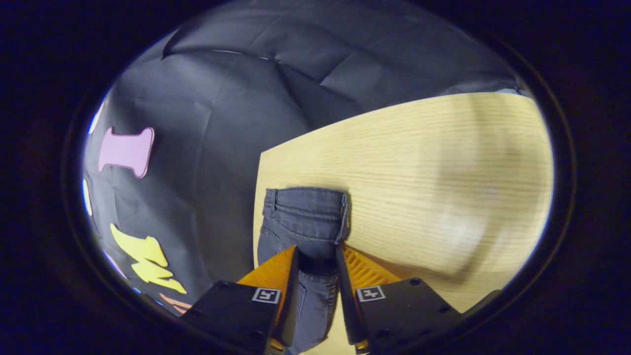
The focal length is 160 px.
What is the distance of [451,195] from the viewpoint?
0.064m

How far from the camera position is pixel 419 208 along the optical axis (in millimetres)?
81

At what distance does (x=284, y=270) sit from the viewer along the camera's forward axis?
91mm

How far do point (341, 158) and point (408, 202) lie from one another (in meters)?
0.081

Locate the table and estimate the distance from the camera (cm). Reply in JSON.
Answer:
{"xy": [443, 162], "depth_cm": 7.0}

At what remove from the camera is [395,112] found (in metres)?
0.099

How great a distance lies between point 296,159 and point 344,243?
0.159 m

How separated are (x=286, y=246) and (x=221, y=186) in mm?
353

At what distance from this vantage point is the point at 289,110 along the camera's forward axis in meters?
0.492

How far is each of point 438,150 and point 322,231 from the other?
108mm

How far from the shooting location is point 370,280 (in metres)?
0.072

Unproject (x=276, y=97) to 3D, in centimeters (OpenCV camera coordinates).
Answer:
(-13.8, -32.5, 46.0)

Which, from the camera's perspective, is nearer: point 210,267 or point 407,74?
point 210,267

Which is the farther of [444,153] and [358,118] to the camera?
[358,118]

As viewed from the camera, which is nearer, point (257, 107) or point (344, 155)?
point (344, 155)

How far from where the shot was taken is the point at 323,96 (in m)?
0.589

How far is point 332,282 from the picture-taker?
0.109 metres

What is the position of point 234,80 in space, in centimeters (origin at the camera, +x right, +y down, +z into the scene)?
(-27.4, -38.6, 37.1)
